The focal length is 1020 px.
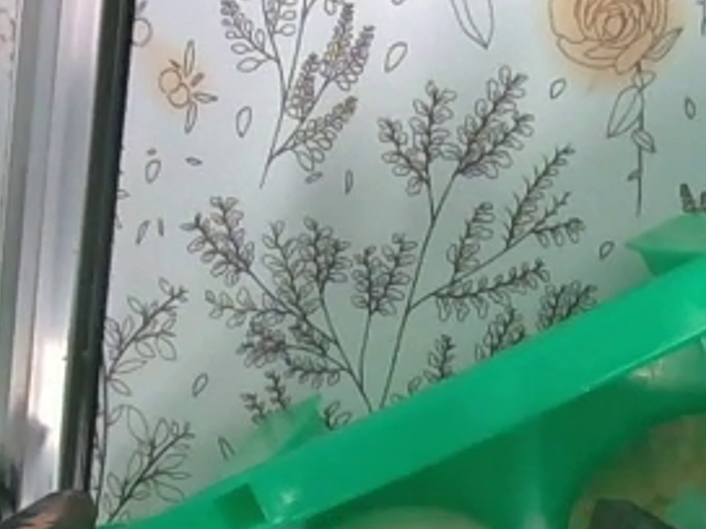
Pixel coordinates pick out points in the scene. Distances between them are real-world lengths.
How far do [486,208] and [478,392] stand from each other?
84mm

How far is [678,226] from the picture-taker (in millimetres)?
227

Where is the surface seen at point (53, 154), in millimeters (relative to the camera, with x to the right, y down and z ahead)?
(-70, -25, 241)

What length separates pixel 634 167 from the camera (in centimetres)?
23.3

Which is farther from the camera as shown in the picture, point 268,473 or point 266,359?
point 266,359

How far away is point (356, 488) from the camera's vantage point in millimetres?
158

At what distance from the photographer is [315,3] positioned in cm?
23.5

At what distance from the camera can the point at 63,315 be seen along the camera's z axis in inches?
9.51

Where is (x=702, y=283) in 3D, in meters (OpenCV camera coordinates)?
(0.053, 0.003, 0.154)

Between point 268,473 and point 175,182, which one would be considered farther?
point 175,182

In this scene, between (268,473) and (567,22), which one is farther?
(567,22)

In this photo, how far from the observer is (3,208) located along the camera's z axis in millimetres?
242

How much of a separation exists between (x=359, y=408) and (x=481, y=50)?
0.09 metres

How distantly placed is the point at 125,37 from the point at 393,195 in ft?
0.23

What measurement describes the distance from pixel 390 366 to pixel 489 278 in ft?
0.10

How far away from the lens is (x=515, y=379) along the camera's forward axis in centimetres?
15.6

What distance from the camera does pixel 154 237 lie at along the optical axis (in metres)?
0.24

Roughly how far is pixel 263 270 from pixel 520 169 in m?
0.06

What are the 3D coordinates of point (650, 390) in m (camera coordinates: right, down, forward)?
(0.067, 0.028, 0.227)

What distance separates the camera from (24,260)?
242 mm
